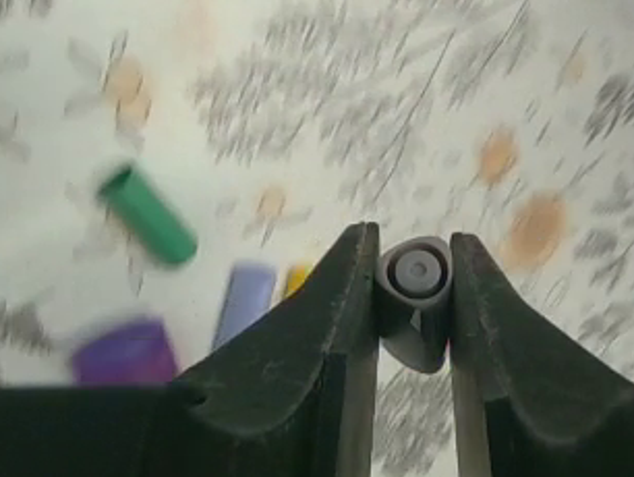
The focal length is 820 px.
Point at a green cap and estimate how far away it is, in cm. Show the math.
Pixel: (127, 191)
Endpoints: (113, 177), (188, 260)
Size in pixels = √((188 - 113)² + (260 - 177)²) = 112 px
True size ≈ 3.2 cm
Distance = focal length × true size / size in pixels = 820 × 3.2 / 112 = 23.4 cm
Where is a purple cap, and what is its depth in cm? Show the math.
Pixel: (135, 353)
Endpoints: (72, 370), (171, 346)
Size in pixels = √((171 - 72)² + (370 - 346)²) = 102 px
True size ≈ 2.6 cm
Distance = focal length × true size / size in pixels = 820 × 2.6 / 102 = 20.9 cm
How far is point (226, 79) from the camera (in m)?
0.235
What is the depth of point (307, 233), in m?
0.259
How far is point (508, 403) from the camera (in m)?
0.071
